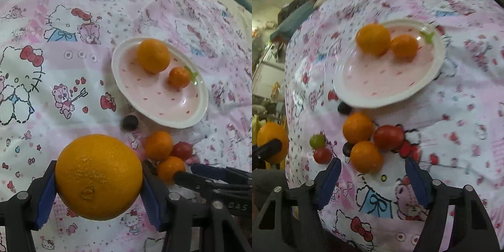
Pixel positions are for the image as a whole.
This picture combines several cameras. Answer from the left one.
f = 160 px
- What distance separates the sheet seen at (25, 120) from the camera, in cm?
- 17.2 cm.
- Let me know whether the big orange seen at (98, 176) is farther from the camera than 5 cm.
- Yes.
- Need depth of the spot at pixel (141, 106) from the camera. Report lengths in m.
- 0.249 m.
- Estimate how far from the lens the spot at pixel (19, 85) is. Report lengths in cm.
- 18.0 cm.
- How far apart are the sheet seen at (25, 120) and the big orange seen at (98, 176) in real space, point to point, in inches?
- 5.8 in.
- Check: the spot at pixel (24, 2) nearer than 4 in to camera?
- No.
